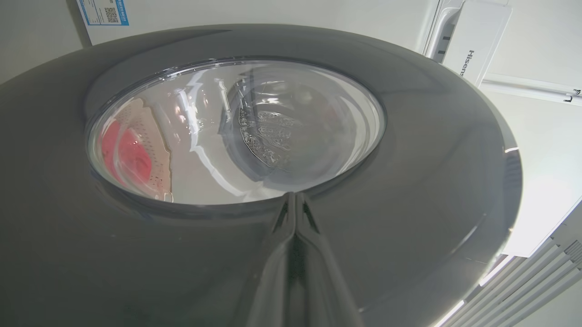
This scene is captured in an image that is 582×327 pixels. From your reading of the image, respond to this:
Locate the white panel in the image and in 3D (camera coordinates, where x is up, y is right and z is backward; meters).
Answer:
(472, 50), at (0.217, 0.312, -0.369)

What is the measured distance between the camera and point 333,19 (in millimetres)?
369

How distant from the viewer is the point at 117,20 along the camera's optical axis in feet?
1.285

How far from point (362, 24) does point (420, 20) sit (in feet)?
0.310

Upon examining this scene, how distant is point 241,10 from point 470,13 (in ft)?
1.233

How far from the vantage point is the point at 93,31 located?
0.405 meters

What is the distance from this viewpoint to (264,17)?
374 mm

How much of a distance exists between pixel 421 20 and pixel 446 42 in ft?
0.200

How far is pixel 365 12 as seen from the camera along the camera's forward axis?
355 mm

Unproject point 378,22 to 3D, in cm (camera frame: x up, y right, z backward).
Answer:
(25.4, 14.4, -36.2)

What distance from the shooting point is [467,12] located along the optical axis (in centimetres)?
34.0

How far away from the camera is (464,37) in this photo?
1.184 ft

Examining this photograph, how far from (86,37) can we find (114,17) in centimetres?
8.6

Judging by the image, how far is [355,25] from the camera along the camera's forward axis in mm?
370

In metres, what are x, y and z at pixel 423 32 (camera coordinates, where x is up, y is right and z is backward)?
(0.242, 0.222, -0.365)
